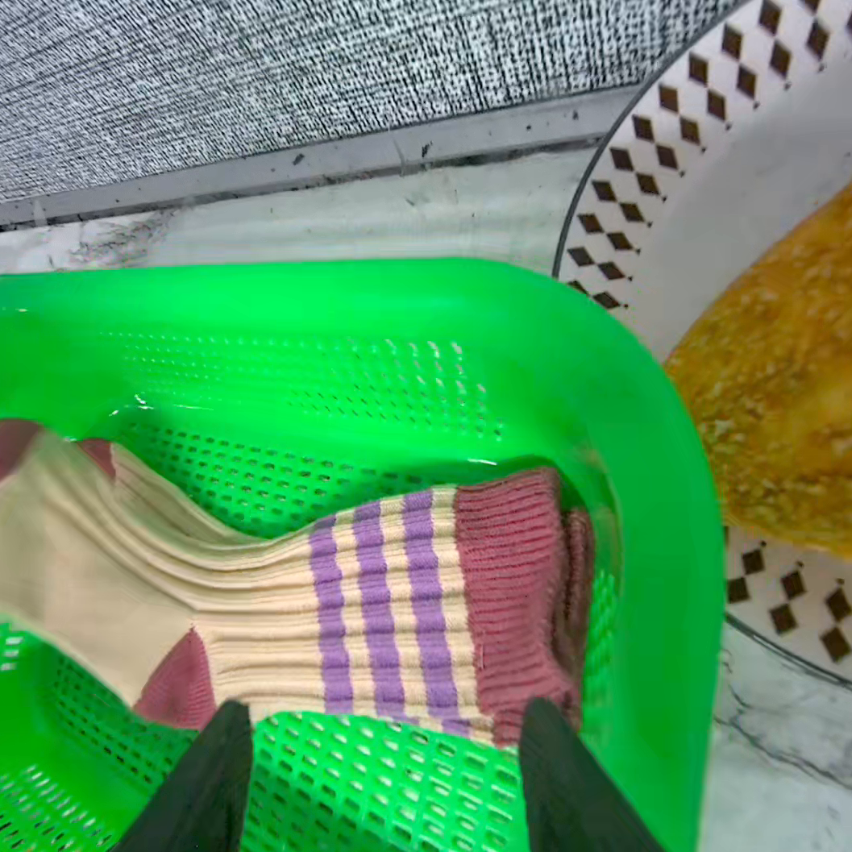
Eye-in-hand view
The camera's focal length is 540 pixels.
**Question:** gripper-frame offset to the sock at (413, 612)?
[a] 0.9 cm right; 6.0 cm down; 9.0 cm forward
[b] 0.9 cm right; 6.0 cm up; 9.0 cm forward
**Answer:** a

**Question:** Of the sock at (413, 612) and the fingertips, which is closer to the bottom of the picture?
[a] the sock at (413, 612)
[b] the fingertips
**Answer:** b

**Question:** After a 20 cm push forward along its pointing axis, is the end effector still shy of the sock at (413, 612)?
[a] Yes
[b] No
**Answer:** b

